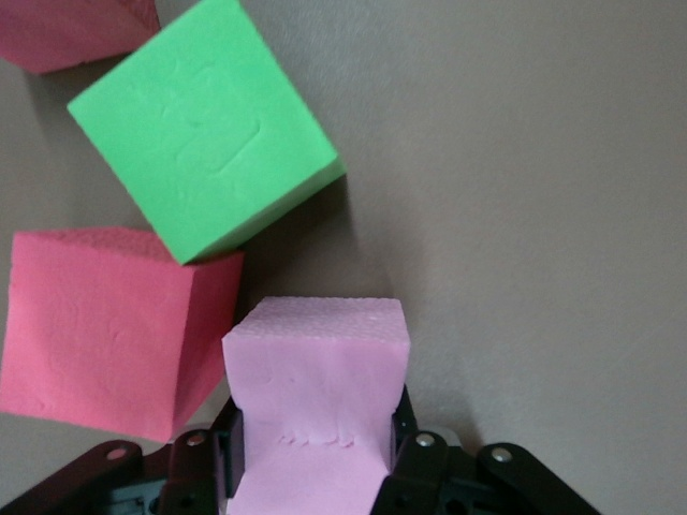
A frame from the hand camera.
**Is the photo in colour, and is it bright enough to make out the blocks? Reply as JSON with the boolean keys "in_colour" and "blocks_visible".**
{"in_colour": true, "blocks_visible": true}

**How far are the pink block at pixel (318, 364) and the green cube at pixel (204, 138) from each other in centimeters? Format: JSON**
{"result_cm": 7.7}

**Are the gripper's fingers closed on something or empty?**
Closed on something

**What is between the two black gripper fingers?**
A light pink block

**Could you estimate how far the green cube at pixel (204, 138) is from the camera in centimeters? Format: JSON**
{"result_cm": 12.5}

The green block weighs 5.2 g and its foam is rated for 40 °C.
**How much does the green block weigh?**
5.2 g

